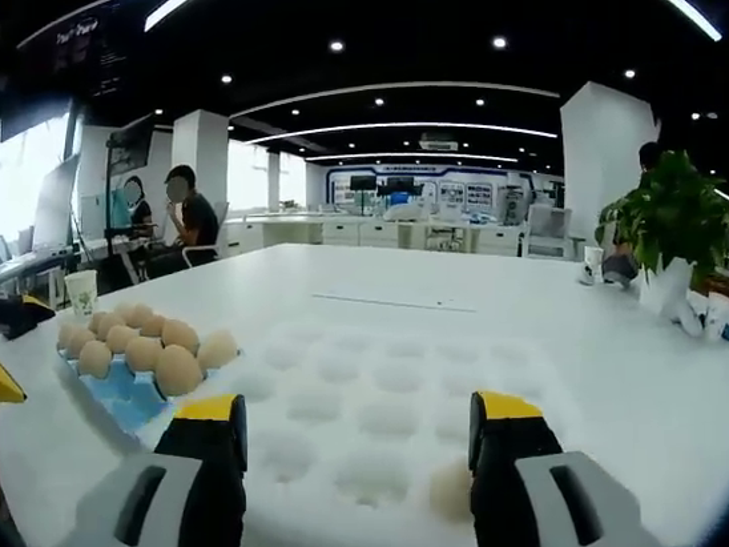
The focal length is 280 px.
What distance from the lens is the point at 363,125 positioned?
491.9 cm

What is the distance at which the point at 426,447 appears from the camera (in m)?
0.144

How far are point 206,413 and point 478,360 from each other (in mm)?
230

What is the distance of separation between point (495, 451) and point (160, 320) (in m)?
0.310

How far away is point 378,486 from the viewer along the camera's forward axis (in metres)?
0.119

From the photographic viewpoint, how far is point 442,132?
17.430 feet

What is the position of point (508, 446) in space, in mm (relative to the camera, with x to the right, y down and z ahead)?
(44, 53, 65)

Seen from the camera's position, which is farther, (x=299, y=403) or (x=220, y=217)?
(x=220, y=217)

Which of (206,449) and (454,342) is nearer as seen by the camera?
(206,449)

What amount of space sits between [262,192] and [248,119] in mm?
1649

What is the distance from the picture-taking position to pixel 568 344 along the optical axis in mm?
297

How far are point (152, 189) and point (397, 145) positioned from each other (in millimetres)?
5030

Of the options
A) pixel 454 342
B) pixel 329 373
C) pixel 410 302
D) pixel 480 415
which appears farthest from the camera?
pixel 410 302

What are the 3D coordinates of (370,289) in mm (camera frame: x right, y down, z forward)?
(12, 31, 552)

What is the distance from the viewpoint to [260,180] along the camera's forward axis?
5.527 metres

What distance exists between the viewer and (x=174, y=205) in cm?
166.6

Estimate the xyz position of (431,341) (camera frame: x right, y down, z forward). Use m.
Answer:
(0.069, 0.070, 0.278)

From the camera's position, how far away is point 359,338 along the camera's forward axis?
0.922 feet

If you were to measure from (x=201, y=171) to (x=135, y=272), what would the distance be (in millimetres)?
2596

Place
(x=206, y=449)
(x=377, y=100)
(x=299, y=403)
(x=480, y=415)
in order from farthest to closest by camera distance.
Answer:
1. (x=377, y=100)
2. (x=299, y=403)
3. (x=480, y=415)
4. (x=206, y=449)

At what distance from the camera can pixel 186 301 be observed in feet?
1.468

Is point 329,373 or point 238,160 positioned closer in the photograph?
point 329,373

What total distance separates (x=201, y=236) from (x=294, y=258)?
1392mm
